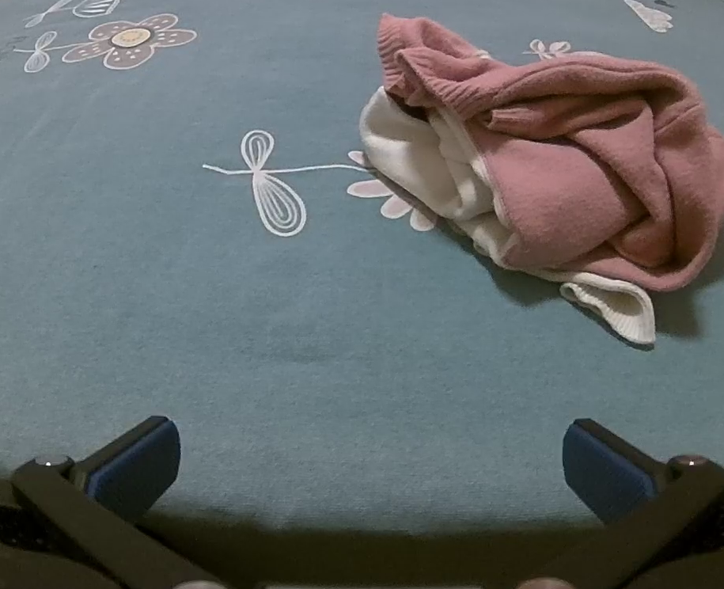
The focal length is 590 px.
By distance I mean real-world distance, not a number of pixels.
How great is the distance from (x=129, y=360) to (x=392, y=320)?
16.2 centimetres

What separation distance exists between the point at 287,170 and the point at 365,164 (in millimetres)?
63

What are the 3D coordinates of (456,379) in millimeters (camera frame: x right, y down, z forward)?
(54, 49, 332)

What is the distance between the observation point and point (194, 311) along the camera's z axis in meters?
0.36

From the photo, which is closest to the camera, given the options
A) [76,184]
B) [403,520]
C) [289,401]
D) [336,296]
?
[403,520]

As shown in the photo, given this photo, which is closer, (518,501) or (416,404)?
(518,501)

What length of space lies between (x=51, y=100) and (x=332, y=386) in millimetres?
479

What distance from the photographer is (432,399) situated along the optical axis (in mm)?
324

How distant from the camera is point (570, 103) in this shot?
13.93 inches

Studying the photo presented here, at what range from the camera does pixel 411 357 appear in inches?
13.48

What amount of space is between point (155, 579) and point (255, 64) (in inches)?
23.98

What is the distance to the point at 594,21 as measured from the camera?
723 millimetres

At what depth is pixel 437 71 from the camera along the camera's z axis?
1.223 ft

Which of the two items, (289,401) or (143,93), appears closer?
(289,401)

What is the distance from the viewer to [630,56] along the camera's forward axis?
2.105 ft

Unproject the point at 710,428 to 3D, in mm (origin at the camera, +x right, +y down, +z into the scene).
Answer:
(209, 82, 304)

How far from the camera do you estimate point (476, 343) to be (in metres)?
0.35

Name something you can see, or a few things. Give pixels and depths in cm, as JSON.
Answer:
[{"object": "blue-green bed sheet", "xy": [141, 265], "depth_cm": 38.9}]
